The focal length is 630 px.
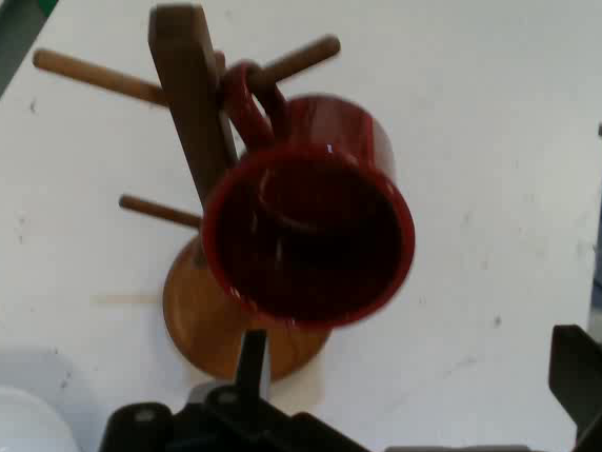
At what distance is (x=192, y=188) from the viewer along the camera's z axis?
603mm

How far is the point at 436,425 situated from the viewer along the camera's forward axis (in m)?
0.49

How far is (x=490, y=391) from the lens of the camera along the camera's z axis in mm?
499

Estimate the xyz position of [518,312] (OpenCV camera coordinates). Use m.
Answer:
(0.178, 0.071, 0.526)

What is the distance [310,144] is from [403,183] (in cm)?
32.2

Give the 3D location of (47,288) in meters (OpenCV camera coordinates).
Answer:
(-0.225, 0.055, 0.566)

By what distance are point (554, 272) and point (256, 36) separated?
0.38 metres

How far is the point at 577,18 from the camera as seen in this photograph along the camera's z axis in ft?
2.17

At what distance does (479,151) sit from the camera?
1.967 ft

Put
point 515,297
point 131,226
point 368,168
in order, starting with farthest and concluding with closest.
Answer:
1. point 131,226
2. point 515,297
3. point 368,168

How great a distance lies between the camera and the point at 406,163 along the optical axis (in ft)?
1.97

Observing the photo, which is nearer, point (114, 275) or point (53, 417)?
point (53, 417)

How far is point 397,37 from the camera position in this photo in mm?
669

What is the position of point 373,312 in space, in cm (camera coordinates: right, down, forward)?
(3.6, 4.3, 31.5)

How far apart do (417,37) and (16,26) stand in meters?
0.52

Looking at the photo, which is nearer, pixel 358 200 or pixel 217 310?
pixel 358 200

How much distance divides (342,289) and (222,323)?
8.05 inches

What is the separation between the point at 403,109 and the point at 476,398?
0.928 feet

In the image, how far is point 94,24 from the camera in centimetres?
70.6

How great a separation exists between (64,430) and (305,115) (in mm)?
329

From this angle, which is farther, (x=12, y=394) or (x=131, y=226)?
(x=131, y=226)

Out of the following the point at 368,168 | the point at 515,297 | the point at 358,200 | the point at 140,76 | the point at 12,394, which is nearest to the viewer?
the point at 368,168

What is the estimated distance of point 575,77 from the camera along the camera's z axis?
630 mm
